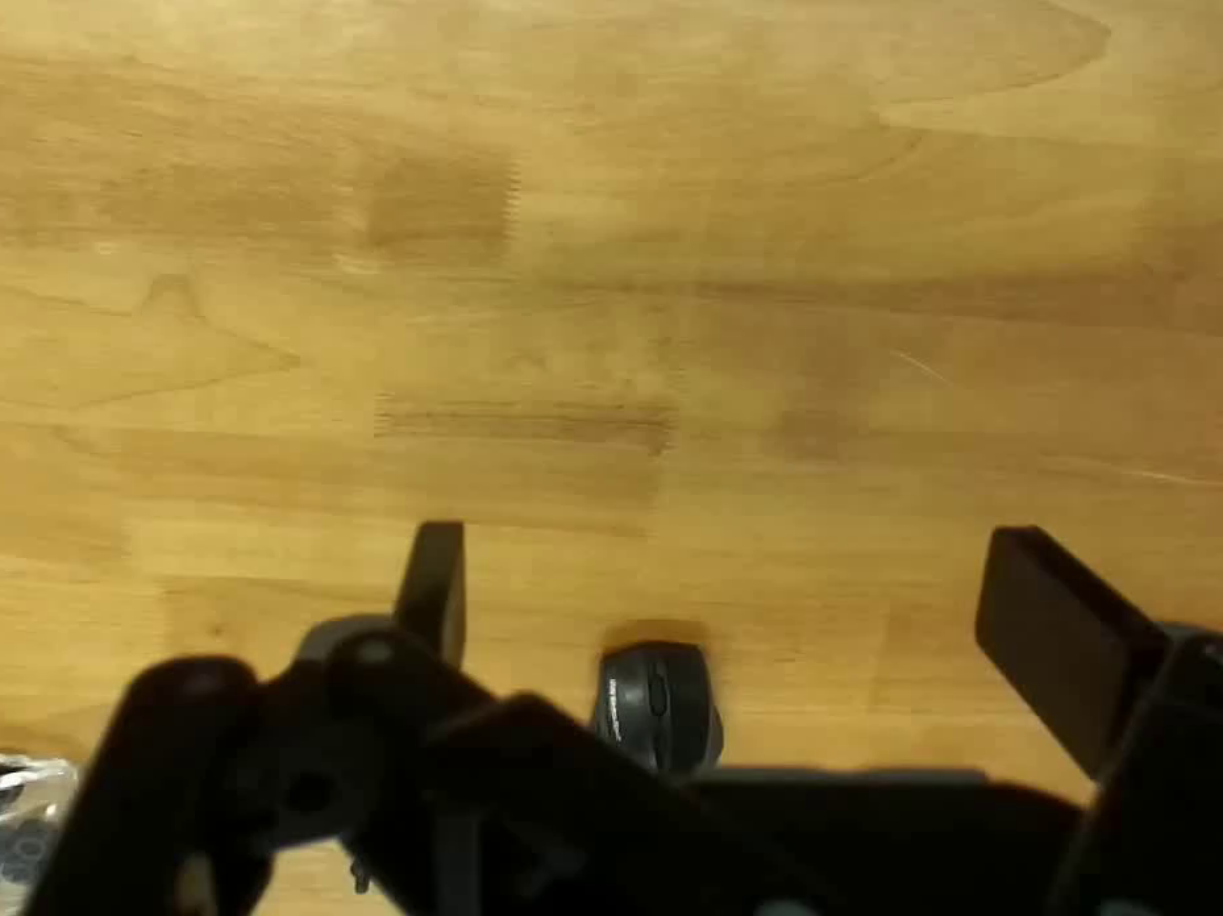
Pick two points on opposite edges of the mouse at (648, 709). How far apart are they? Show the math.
Real size ≈ 6.1 cm
Edge pixels: (594, 709), (716, 709)
Apparent size = 716 − 594 = 122 px
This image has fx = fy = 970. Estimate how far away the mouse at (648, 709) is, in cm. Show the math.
Distance from the camera = focal length × real size ÷ apparent size = 970 × 6.1 ÷ 122 = 48.5 cm
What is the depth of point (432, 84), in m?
0.372
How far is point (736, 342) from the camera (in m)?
0.425
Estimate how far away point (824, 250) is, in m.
0.409
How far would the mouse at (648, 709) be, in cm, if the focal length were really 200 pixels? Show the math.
Distance from the camera = focal length × real size ÷ apparent size = 200 × 6.1 ÷ 122 = 10.0 cm
